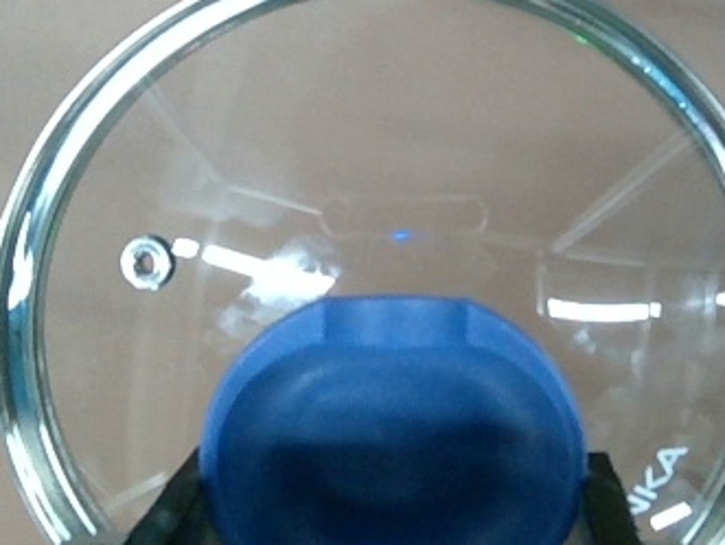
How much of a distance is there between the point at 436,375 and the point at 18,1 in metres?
0.300

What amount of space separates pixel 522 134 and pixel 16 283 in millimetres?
222

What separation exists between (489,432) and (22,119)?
0.308 m

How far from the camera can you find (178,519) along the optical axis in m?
0.139

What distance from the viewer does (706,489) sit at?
0.621 feet

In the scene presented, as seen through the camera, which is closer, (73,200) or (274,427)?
(274,427)

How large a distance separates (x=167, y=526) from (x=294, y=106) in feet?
0.799

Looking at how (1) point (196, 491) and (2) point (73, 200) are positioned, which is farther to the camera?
(2) point (73, 200)

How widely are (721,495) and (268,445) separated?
0.360 feet

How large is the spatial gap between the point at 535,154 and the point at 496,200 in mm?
26

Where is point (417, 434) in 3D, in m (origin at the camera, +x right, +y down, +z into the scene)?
(0.009, 0.026, 0.138)

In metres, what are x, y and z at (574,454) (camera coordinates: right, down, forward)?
(0.034, 0.029, 0.136)

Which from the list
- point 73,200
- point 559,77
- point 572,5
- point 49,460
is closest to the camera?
point 572,5

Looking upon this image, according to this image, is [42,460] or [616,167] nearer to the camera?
[42,460]

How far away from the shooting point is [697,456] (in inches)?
7.70

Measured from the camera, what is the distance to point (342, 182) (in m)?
0.361

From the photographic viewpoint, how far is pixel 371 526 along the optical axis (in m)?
0.143

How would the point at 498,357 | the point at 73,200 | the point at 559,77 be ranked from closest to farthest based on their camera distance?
1. the point at 498,357
2. the point at 559,77
3. the point at 73,200

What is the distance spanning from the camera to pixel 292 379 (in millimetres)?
136

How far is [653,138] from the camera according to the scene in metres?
0.342

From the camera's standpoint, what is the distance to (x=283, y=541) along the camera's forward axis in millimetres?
143

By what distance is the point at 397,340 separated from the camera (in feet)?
0.438

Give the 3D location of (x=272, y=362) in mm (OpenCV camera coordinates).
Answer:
(-14, 14, 135)
